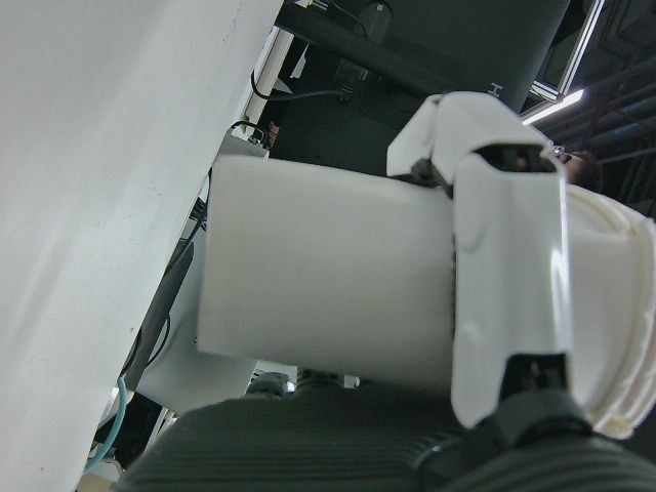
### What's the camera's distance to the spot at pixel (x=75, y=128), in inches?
roughly 7.6 inches

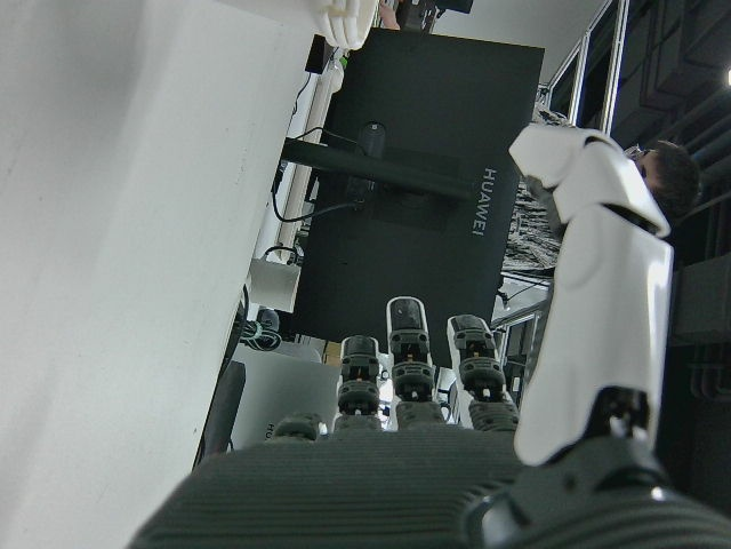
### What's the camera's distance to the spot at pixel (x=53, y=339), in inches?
roughly 10.4 inches

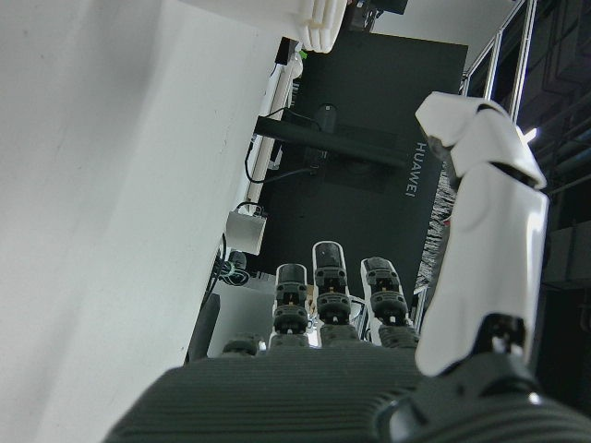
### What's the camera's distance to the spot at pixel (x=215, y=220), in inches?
roughly 21.9 inches

